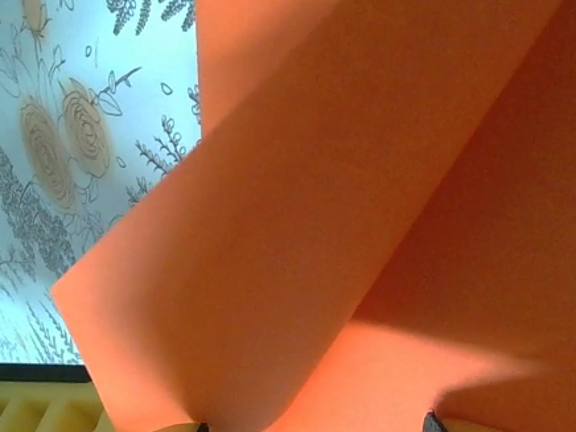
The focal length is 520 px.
- Now find how far the paper located at (415, 197) is from pixel (447, 393).
A. 0.8 in
B. 1.4 in
- B.
- Now find how far pixel (348, 365) is from pixel (198, 44).
A. 2.7 in
B. 4.2 in
- A.
- Now find how far pixel (147, 313) is from pixel (354, 428).
A. 1.9 in
B. 1.3 in
- A.
